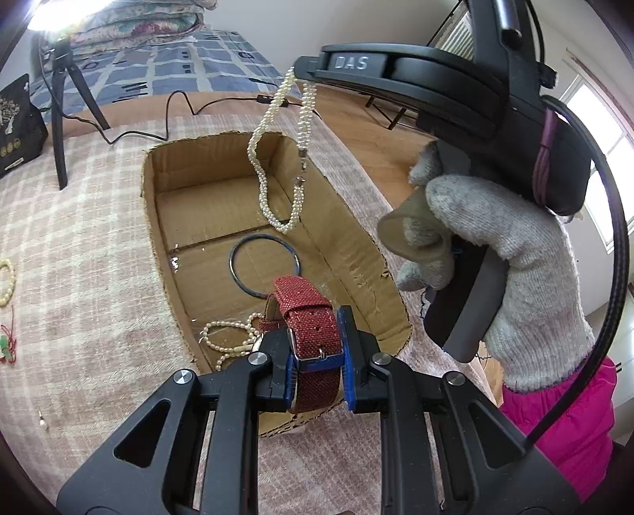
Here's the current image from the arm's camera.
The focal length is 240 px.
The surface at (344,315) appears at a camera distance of 10.9 cm.
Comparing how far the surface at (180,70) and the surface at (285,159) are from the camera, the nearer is the surface at (285,159).
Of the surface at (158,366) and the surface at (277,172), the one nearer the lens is the surface at (158,366).
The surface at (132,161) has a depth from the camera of 23.1 cm.
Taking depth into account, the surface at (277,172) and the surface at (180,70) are 51.0 cm apart.
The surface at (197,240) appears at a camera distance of 21.3 cm.
